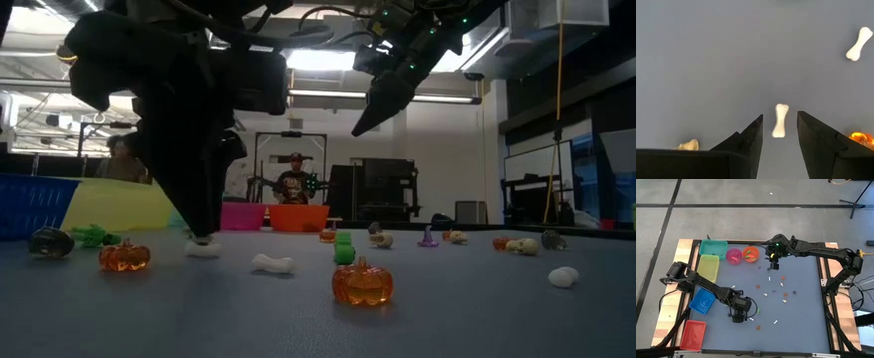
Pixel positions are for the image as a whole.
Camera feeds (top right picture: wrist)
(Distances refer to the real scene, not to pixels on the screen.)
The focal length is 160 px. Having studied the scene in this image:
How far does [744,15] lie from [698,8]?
3.3 centimetres

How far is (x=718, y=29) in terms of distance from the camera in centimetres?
11.6

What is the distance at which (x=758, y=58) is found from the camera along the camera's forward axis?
4.59 inches

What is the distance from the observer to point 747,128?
7.8 centimetres

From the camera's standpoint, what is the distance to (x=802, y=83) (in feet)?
0.385

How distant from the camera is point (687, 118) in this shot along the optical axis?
11.9cm

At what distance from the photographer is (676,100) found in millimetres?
118

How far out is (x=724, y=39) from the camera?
0.380 ft

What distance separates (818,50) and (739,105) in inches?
2.76

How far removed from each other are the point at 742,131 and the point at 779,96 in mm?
37

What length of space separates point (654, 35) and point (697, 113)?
6.2 centimetres

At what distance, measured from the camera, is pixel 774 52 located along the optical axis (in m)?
0.116

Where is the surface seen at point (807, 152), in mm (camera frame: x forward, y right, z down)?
(84, 28, 34)

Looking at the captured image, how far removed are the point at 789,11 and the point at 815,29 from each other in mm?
23

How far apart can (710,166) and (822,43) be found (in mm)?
112

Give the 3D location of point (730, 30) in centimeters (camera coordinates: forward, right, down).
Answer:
(11.6, -1.7, -4.2)

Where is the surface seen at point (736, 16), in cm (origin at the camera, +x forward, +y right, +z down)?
(11.5, -1.3, -5.2)

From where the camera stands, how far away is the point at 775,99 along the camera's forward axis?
118 mm
